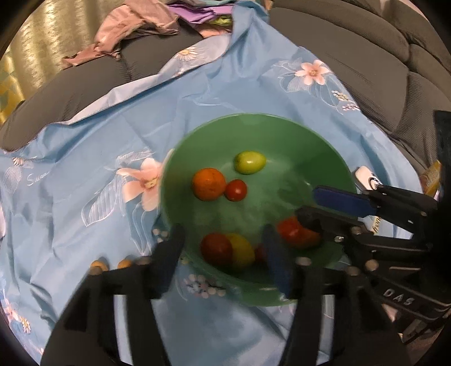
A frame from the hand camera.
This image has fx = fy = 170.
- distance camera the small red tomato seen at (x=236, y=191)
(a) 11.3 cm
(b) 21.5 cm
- (b) 21.5 cm
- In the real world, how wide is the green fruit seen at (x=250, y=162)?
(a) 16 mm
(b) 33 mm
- (b) 33 mm
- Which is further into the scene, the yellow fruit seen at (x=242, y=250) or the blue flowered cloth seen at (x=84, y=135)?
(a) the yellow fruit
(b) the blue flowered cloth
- (b) the blue flowered cloth
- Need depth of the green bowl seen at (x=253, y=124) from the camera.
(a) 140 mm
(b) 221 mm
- (b) 221 mm
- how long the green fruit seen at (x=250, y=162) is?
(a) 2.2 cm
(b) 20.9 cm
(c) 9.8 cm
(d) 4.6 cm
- (d) 4.6 cm
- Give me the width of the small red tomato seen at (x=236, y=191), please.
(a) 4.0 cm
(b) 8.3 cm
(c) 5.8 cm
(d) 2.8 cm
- (d) 2.8 cm
